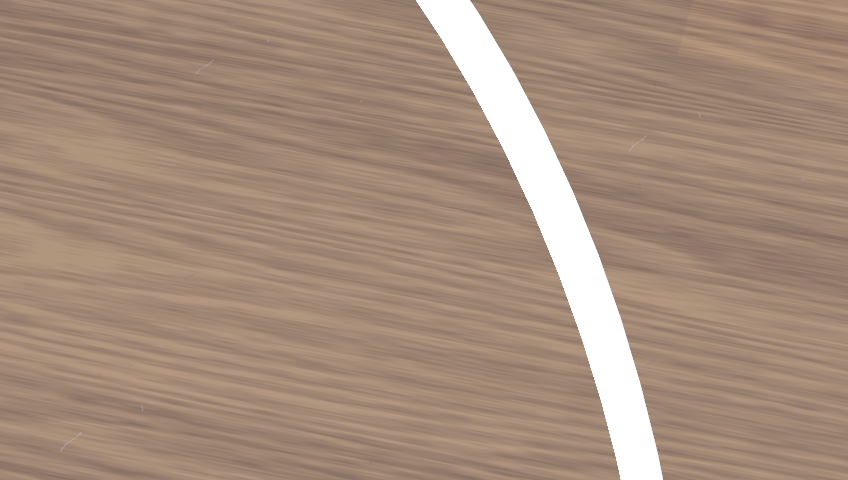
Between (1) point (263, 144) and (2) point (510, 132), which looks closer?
(2) point (510, 132)

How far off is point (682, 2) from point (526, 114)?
1540 millimetres

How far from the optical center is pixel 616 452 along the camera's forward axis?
0.554m

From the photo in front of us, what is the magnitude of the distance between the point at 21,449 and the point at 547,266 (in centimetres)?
42.5

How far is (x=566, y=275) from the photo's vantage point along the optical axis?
0.528 m

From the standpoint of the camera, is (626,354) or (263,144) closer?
(626,354)

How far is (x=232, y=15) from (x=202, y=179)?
0.555ft

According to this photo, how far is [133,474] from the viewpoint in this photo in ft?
5.875

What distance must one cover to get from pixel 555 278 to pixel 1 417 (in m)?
0.435

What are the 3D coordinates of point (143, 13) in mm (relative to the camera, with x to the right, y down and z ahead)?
(-235, -190, 2037)

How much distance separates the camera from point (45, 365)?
184.4 centimetres

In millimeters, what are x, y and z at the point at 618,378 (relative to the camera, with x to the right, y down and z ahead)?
(43, 31, 539)

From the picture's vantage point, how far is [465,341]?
6.076 ft

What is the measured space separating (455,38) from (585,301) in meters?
0.064

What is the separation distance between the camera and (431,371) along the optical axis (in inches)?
72.34

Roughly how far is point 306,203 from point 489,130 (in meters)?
0.162

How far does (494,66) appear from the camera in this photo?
51.8cm

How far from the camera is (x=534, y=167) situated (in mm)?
520

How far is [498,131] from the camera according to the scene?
52.1 centimetres

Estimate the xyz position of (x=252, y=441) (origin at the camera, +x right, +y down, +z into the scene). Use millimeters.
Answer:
(-127, 149, 1805)
